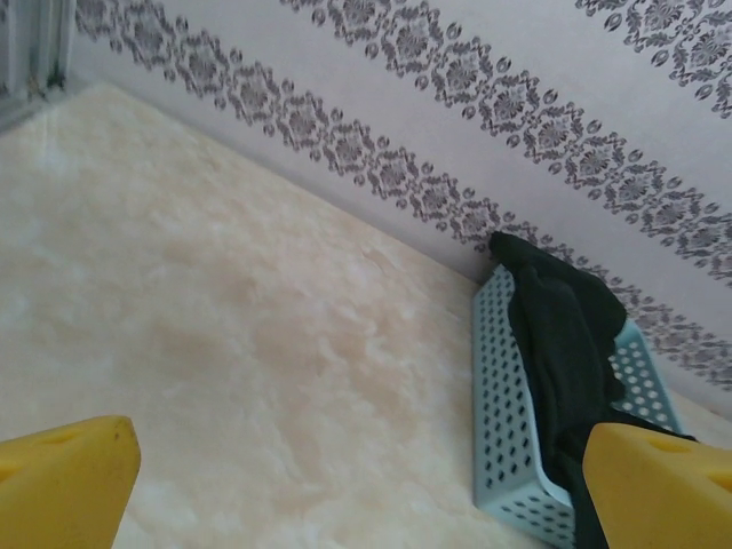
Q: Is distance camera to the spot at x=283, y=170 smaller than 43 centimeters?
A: no
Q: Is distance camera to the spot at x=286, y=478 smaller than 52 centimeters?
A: yes
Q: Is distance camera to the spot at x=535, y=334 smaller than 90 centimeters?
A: yes
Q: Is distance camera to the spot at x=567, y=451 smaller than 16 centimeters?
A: no
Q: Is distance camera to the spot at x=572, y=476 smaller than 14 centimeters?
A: no
